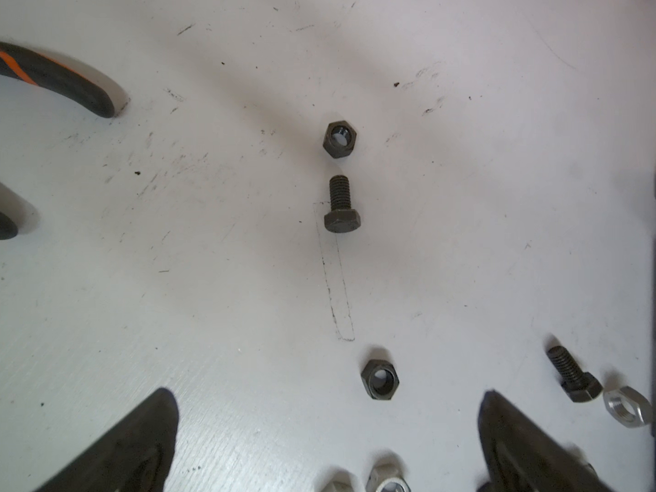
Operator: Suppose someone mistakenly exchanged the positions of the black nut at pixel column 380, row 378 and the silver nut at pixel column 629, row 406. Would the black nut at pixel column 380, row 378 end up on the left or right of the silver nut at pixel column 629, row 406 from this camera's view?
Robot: right
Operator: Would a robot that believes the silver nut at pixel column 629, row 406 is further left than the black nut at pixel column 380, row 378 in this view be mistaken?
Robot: yes
